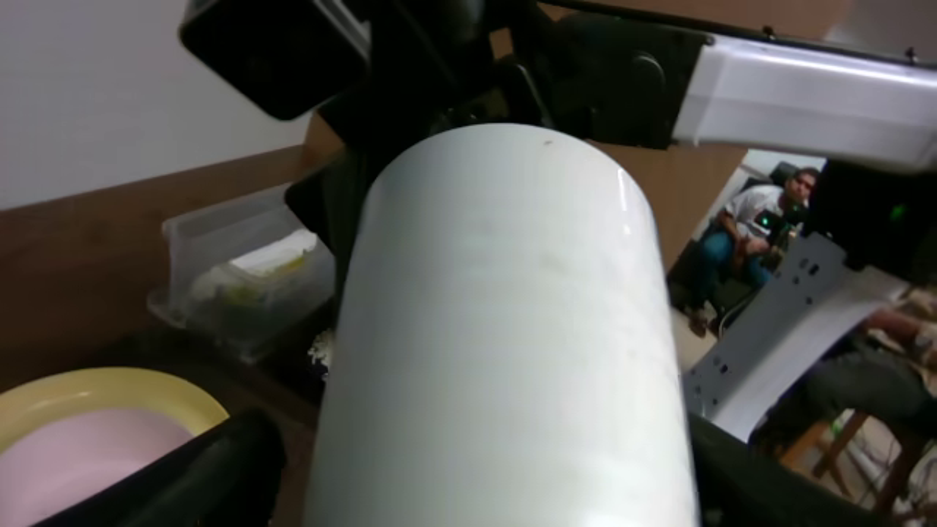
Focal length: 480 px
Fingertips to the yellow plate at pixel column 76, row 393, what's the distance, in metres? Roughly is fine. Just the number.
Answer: 0.43
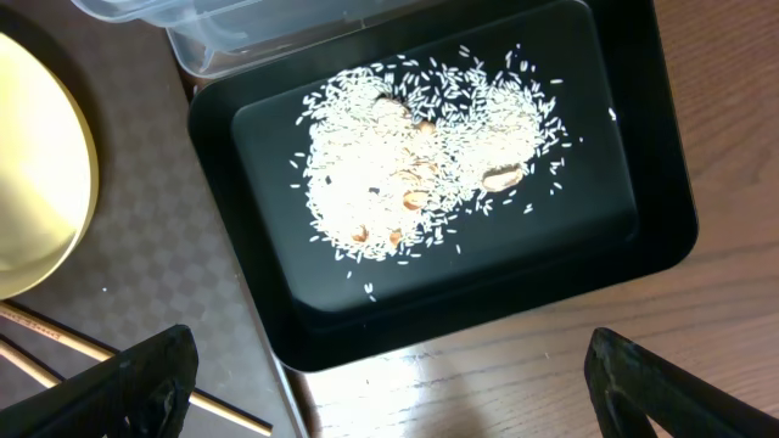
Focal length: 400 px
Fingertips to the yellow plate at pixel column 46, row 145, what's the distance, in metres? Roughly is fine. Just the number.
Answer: 0.30
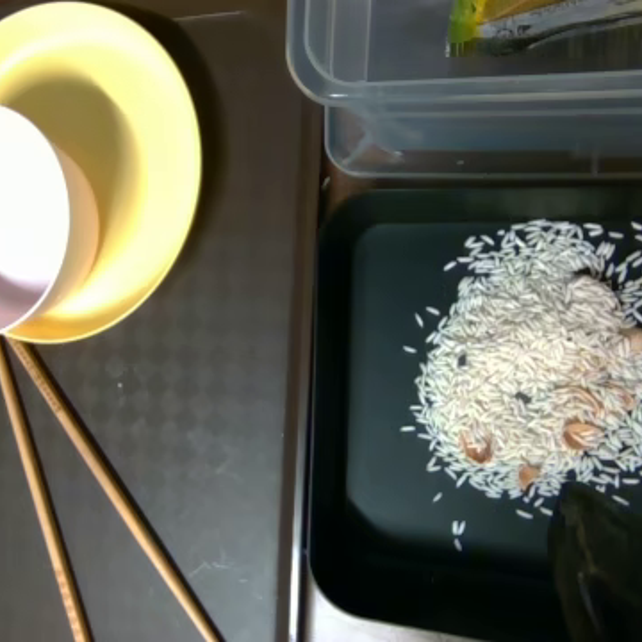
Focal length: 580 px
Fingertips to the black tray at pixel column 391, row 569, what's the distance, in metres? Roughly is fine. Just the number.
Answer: 0.22
